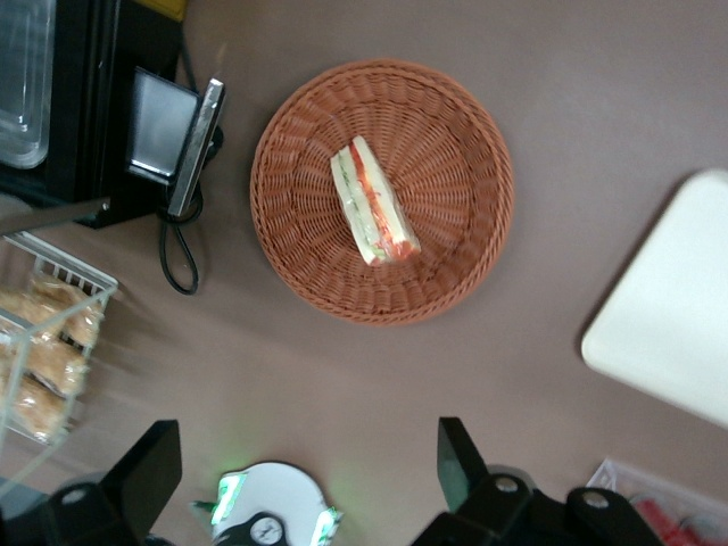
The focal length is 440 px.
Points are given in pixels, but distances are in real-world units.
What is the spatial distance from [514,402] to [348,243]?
31.6 centimetres

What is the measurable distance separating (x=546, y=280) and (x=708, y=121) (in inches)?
9.33

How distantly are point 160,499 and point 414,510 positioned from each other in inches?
25.28

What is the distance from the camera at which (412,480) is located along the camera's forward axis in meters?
0.668

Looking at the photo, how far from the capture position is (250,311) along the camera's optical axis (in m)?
0.615

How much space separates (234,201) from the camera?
569 millimetres

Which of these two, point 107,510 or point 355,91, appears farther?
point 355,91

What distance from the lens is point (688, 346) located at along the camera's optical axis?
55.0 centimetres

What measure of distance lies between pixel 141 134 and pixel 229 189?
11.5 centimetres

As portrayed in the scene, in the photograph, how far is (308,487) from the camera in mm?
677

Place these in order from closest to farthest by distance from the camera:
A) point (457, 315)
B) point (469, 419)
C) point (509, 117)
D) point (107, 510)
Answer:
point (107, 510) < point (509, 117) < point (457, 315) < point (469, 419)

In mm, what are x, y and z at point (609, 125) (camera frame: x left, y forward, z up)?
(-269, 488, 171)

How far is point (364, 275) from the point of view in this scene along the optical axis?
1.847ft

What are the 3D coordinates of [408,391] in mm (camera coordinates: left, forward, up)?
(-59, 623, -159)

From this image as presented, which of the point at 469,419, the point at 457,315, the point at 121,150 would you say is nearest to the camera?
the point at 121,150

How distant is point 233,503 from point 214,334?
0.255 metres

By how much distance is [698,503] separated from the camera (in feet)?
2.030

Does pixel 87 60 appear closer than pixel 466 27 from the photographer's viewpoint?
Yes

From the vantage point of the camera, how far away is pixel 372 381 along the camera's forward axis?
0.625 meters

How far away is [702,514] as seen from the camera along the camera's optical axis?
0.624 meters

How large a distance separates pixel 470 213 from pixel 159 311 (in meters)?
0.453

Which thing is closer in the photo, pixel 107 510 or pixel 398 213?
pixel 107 510

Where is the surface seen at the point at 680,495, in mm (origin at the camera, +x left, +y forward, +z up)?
(-442, 619, -305)
